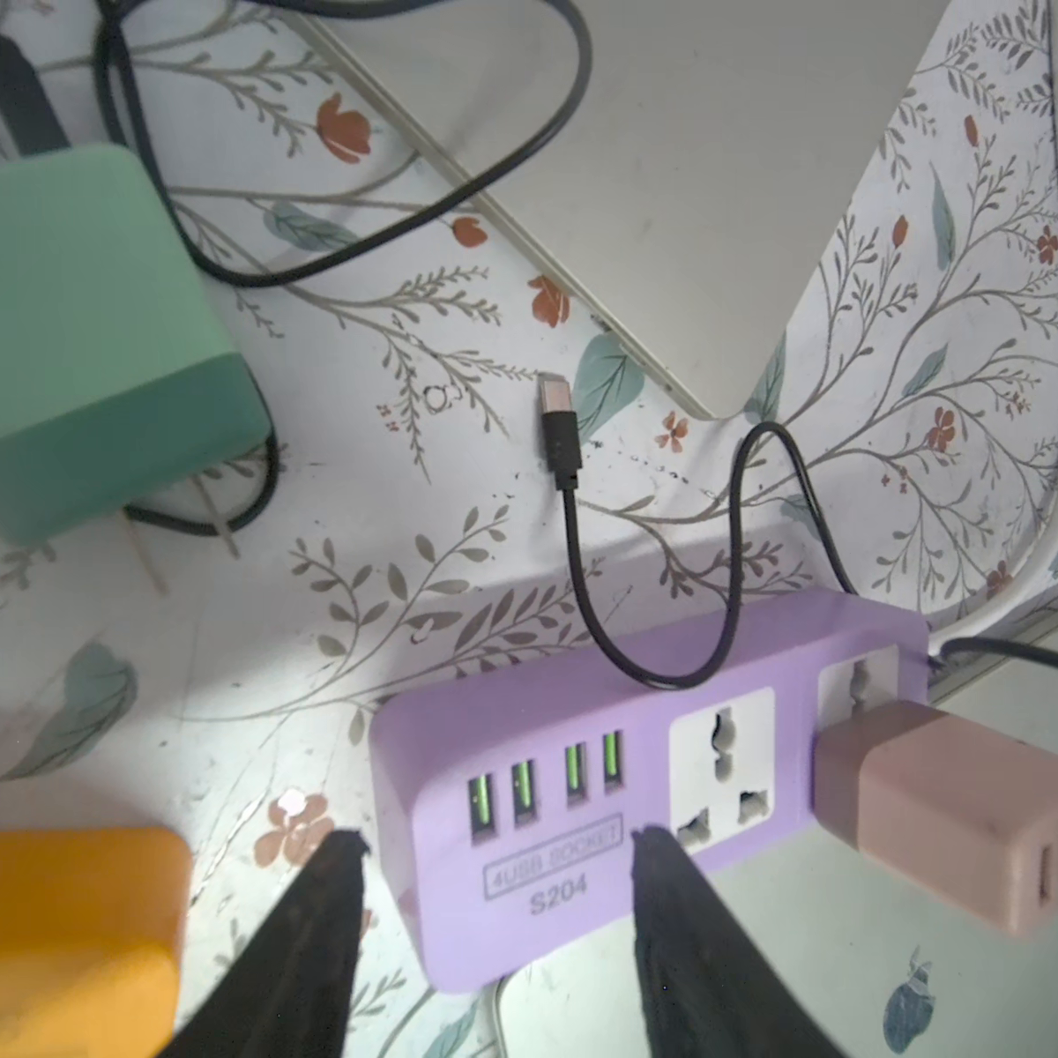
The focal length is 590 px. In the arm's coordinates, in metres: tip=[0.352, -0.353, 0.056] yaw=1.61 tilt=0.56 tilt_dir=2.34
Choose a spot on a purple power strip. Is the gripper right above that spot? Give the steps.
Purple power strip: pixel (502, 894)
Spot straight below the gripper: (472, 799)
Offset right in the image: about 0.005 m
Offset up in the image: about -0.018 m
Image right, in the arm's axes = (cos(yaw), sin(yaw)) = (cos(1.61), sin(1.61)) = (-0.039, 0.999)
Image up, in the arm's axes = (-sin(yaw), cos(yaw)) = (-0.999, -0.039)
Move = offset right * image right + offset up * image up = 0.005 * (-0.039, 0.999) + (-0.018) * (-0.999, -0.039) = (0.018, 0.006) m
Goal = tip + move = (0.352, -0.353) + (0.018, 0.006) = (0.370, -0.347) m
Length of the move = sqrt(0.018^2 + 0.006^2) = 0.019 m
Lined up (within 0.02 m)? 0.019 < 0.02, so yes
